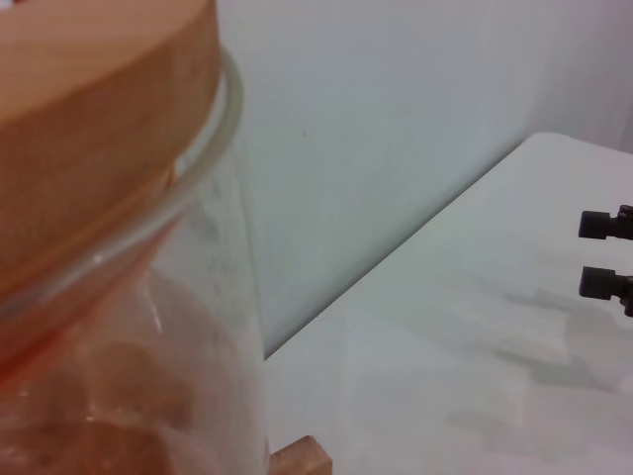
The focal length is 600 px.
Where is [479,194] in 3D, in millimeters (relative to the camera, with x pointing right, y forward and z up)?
(176, 628, 47)

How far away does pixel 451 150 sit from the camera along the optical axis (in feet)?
1.884

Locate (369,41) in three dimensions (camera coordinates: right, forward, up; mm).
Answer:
(41, 414, 136)

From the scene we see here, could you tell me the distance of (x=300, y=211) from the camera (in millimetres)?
434

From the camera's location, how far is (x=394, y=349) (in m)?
0.460

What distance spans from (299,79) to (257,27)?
1.97 inches

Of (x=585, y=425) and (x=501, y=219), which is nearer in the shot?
(x=585, y=425)

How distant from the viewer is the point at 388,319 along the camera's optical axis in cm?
48.7

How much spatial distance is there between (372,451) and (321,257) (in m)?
0.155

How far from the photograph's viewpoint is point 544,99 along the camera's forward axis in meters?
0.686

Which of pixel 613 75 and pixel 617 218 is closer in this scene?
pixel 617 218

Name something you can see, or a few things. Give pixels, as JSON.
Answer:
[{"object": "clear jar", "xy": [128, 326]}]

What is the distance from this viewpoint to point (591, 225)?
0.443 m

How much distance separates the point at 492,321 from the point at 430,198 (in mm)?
149

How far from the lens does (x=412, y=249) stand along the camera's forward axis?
0.556 meters

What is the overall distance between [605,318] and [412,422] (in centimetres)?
19.1

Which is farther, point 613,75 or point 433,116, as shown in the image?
point 613,75

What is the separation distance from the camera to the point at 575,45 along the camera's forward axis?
68.9 cm
